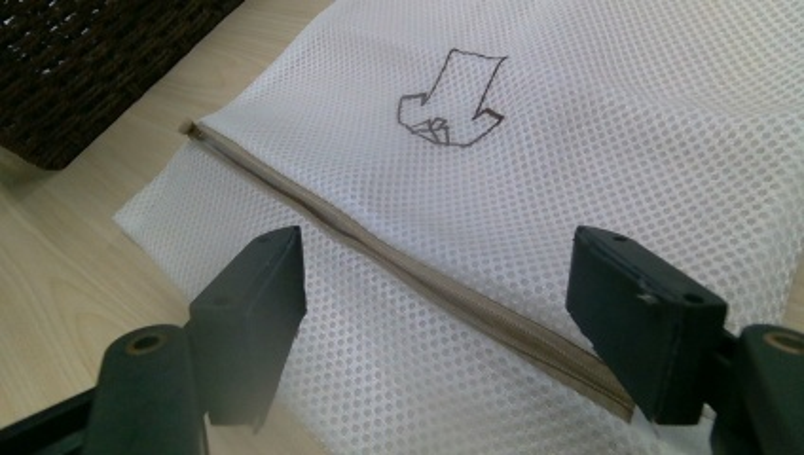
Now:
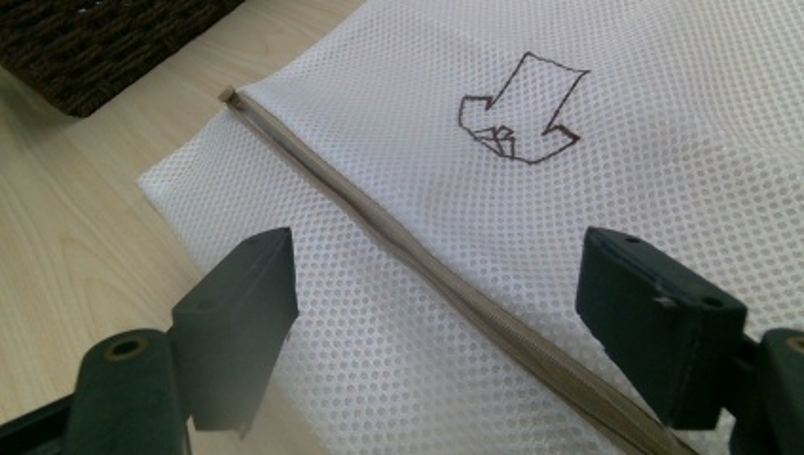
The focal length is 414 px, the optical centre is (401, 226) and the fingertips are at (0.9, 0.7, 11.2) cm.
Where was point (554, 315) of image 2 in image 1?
[511, 286]
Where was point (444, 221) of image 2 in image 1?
[388, 208]
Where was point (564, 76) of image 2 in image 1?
[485, 65]
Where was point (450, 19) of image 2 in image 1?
[382, 30]
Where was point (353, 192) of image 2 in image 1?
[304, 194]
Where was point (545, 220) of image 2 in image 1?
[480, 194]
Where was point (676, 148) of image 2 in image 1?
[586, 113]
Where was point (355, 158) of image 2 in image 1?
[304, 164]
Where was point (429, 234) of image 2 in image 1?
[378, 223]
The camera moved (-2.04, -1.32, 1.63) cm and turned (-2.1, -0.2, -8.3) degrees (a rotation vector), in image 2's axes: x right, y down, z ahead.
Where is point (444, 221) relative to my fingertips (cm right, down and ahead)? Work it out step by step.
Same point in image 1: (388, 208)
Lens distortion: small
Corrected for the turn = (388, 208) rotated by (2.1, 0.2, 8.3) degrees = (393, 191)
Disparity in x = 393 - 444 = -51 px
Pixels from centre = 393 - 401 = -8 px
Depth = (focal length · move right - pixels from centre · move ahead) / disparity = (414 · (-2.04) - (-8) · 1.63) / (-51) = (-844.56 - (-13.04)) / (-51) = -831.52 / (-51) = 16.3 cm
Right of the camera = (x - centre x) · depth / focal length = (444 - 401) · 16.3 / 414 = 1.7 cm
Down from the camera = (y - centre y) · depth / focal length = (221 - 226) · 16.3 / 414 = -0.2 cm
Offset = (right, down, depth) - fingertips = (1.7, -0.2, 16.3) - (0.9, 0.7, 11.2) = (0.8, -0.9, 5.1) cm
Is that point where the fingertips would close? no
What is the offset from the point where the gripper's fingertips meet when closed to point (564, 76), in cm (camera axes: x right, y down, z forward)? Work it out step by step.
Same point in image 1: (485, 65)
Lens distortion: small
Corrected for the turn = (485, 65) rotated by (2.1, 0.2, 8.3) degrees = (512, 61)
Disparity in x = 512 - 564 = -52 px
Pixels from centre = 512 - 401 = 111 px
Depth = (focal length · move right - pixels from centre · move ahead) / disparity = (414 · (-2.04) - 111 · 1.63) / (-52) = (-844.56 - 180.93) / (-52) = -1025.49 / (-52) = 19.7 cm
Right of the camera = (x - centre x) · depth / focal length = (564 - 401) · 19.7 / 414 = 7.8 cm
Down from the camera = (y - centre y) · depth / focal length = (76 - 226) · 19.7 / 414 = -7.1 cm
Offset = (right, down, depth) - fingertips = (7.8, -7.1, 19.7) - (0.9, 0.7, 11.2) = (6.9, -7.8, 8.5) cm
Is that point where the fingertips would close? no
